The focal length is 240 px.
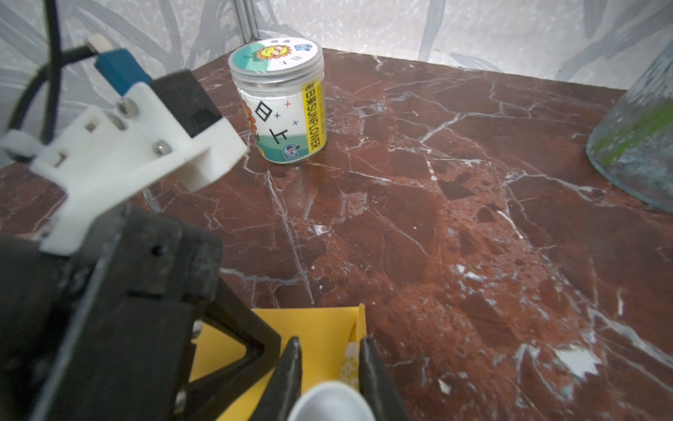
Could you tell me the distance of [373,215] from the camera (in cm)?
20.3

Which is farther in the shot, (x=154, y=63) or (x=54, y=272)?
(x=154, y=63)

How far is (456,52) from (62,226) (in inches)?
19.93

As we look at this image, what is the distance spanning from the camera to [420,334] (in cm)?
14.4

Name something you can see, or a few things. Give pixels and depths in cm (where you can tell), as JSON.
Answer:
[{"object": "labelled jar", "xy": [281, 102], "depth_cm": 20.3}, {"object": "glue stick", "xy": [331, 402]}]

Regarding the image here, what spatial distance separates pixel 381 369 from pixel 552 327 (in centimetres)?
13.8

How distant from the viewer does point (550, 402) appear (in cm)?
12.2

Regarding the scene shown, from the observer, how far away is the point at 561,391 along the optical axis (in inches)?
4.89

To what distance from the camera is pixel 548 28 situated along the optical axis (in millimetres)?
331

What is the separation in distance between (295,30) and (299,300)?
542 mm

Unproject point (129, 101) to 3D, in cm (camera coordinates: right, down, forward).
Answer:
(-7.8, -4.0, 9.3)

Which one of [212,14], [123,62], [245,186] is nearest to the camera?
[123,62]

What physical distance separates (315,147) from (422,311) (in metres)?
0.175

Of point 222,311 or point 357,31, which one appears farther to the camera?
point 357,31

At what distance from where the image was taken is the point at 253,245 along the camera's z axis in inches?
7.48

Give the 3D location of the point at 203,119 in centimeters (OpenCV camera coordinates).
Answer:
(-5.9, -4.1, 11.2)

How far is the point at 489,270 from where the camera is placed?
0.547ft

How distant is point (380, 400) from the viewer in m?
0.064
